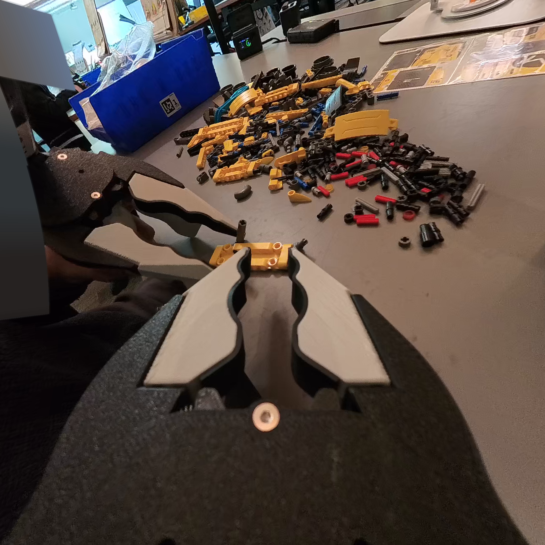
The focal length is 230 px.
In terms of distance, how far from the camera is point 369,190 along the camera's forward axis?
0.20 metres

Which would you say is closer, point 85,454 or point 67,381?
point 85,454

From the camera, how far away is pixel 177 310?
0.285 ft

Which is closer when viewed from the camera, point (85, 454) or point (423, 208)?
point (85, 454)

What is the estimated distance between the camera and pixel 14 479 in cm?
13.9

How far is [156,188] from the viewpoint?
0.626ft

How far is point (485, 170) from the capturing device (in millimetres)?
172

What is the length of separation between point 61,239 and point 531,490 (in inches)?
10.71

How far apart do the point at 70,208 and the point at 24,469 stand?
172mm

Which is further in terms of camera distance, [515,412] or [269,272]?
[269,272]

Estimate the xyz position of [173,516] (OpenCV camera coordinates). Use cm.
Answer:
(-1.7, 4.2, 3.9)

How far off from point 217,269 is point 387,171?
17.6 centimetres

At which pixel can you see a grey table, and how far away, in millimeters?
(442, 295), 132 millimeters

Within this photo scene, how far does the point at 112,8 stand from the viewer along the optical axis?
409.0 cm

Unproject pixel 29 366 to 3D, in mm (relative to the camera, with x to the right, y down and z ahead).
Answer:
(-200, 78, 188)

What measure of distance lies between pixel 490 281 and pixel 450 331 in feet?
0.13

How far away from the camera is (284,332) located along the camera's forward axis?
0.493 ft

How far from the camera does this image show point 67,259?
15.7 centimetres
